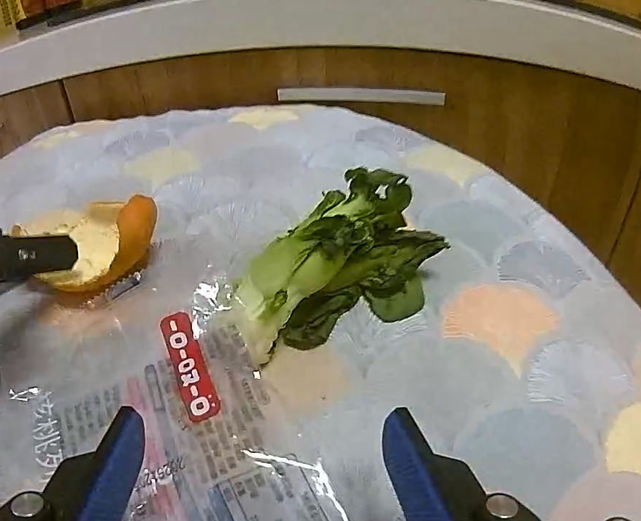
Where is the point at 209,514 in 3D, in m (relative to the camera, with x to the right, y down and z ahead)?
(-0.035, 0.084, 0.128)

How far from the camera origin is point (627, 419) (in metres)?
0.15

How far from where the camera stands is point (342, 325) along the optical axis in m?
0.19

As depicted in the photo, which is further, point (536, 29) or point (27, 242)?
point (536, 29)

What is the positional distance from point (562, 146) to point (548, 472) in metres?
0.34

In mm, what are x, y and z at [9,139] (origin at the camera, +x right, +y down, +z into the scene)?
(-359, -155, 421)

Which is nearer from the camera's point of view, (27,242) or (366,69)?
(27,242)

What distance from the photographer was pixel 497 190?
0.27m

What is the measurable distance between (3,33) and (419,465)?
0.89 metres

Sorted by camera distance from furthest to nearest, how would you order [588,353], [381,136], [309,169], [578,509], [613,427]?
[381,136] → [309,169] → [588,353] → [613,427] → [578,509]

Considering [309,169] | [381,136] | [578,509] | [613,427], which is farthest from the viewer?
[381,136]

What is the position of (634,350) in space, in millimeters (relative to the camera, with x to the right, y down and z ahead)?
(155, 38, 175)

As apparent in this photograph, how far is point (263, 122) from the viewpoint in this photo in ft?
1.10

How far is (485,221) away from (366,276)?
3.67 inches

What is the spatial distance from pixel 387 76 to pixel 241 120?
130 millimetres

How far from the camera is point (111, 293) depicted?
206 millimetres

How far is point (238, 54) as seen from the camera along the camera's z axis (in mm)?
357

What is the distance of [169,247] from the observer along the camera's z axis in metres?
0.23

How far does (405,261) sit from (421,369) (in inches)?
1.91

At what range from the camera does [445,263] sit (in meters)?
0.22

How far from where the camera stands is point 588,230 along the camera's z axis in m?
0.43

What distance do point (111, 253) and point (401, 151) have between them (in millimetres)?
200

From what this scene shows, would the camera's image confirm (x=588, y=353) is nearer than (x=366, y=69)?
Yes
